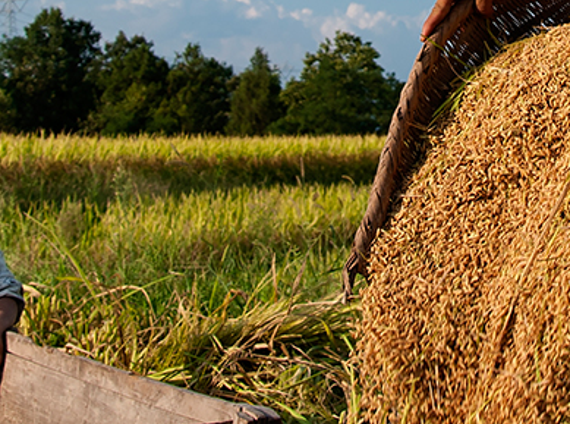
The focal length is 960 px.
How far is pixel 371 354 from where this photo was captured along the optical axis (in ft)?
6.65

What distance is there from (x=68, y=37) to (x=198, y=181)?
42.2m

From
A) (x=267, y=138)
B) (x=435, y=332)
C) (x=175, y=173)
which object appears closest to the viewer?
(x=435, y=332)

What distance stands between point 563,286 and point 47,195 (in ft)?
26.6

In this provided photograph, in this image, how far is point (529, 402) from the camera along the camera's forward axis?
171 centimetres

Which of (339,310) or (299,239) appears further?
(299,239)

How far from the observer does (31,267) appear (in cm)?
437

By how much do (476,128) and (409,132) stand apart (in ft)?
0.64

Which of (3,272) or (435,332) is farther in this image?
(3,272)

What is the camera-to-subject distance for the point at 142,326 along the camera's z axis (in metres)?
3.47

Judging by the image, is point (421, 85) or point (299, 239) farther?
point (299, 239)

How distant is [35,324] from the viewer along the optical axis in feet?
11.7

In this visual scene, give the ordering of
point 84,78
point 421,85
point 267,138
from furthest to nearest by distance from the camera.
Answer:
point 84,78
point 267,138
point 421,85

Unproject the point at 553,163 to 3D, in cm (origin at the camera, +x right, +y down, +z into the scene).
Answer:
(59, -11, 211)

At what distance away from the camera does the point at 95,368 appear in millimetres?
2471

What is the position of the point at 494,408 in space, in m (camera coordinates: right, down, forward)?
(0.39, 0.36, 1.77)

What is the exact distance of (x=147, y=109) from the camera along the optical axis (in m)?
49.8

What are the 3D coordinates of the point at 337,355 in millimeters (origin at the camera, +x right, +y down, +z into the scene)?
(193, 526, 3492)

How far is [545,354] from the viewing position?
1.71 metres

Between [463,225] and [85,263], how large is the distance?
7.90 feet

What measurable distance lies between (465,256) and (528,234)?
15cm

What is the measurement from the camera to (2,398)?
2831mm

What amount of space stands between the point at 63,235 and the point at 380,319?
3582 millimetres
